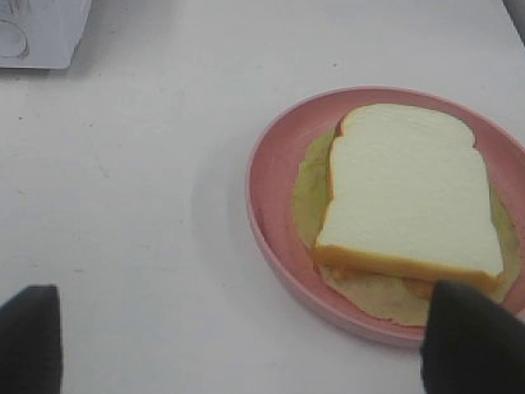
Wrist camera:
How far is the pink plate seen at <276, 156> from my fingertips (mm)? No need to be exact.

About 340 mm.

